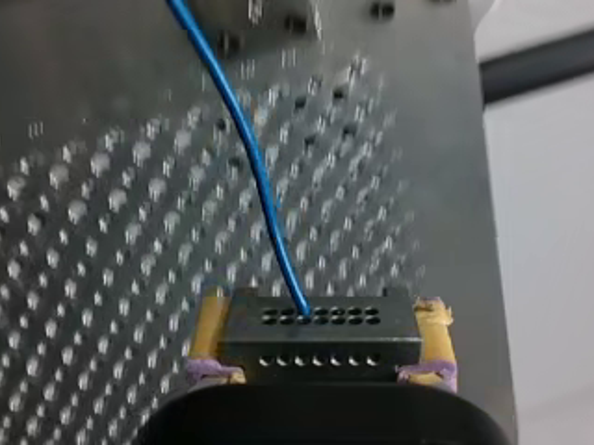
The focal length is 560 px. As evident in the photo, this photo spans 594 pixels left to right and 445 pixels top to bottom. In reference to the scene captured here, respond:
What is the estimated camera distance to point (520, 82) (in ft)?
1.038

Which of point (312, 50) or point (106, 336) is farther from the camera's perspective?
point (106, 336)

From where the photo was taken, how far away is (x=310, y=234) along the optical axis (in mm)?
304

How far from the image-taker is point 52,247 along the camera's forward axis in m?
0.283

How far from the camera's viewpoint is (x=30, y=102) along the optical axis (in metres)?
0.253

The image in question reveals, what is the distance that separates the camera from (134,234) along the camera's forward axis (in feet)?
0.943

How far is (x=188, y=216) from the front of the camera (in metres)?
0.288

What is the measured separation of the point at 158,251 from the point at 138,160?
0.164 feet

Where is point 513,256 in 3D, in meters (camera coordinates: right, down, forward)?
(0.133, 0.021, 0.340)

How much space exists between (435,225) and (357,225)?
0.151 feet

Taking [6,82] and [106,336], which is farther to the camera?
[106,336]

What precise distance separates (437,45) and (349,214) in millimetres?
95

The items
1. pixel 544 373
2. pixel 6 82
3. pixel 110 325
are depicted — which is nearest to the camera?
pixel 6 82

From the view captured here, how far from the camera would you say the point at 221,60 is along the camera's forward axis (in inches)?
10.09

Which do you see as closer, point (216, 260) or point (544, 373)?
point (216, 260)

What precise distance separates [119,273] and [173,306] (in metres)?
0.034

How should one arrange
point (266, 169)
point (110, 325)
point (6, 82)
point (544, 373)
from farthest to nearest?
point (544, 373)
point (110, 325)
point (266, 169)
point (6, 82)

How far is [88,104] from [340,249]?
147 mm

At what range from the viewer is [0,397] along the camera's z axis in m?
0.315

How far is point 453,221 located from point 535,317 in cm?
10.7

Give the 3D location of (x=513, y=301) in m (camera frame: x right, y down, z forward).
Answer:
(0.139, 0.051, 0.355)

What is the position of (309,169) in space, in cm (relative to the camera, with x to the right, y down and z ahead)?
(0.6, -2.7, 28.8)

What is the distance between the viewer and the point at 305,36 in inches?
10.12
